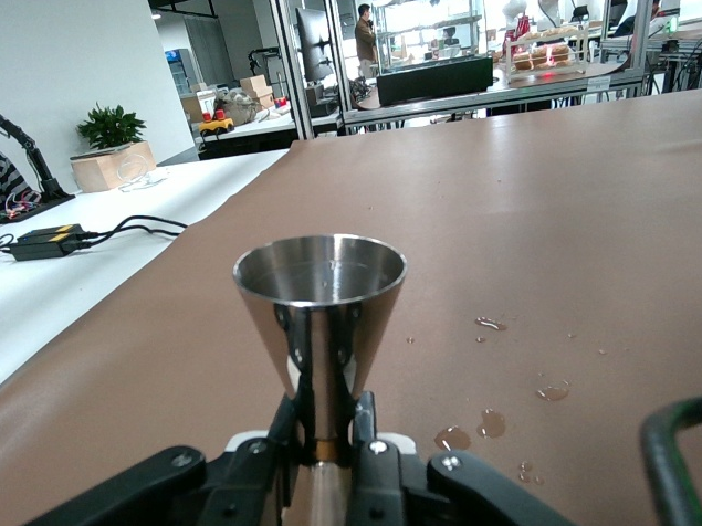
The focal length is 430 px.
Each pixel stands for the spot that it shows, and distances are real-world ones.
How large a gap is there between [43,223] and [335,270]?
1.155m

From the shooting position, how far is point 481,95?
5.838 ft

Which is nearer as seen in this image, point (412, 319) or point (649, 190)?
point (412, 319)

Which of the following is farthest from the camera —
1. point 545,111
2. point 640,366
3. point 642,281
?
point 545,111

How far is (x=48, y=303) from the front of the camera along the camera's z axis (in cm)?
58.3

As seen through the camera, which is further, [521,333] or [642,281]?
[642,281]

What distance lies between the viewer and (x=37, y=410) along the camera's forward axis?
0.364m

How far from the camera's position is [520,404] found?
0.935 ft

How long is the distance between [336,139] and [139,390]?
3.531 ft

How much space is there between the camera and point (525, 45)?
1.995 meters

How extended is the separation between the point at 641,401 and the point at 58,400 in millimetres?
457

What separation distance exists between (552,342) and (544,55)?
198.2 cm

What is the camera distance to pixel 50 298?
599 mm

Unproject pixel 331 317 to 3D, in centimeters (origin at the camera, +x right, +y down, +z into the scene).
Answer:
(-0.5, 1.3, 10.0)

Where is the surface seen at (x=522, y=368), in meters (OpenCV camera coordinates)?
(0.128, 0.079, 0.316)

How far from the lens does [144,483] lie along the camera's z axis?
0.101 meters

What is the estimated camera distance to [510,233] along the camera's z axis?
1.725 ft

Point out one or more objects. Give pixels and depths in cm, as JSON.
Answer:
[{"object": "jigger", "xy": [320, 319], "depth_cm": 10.0}]
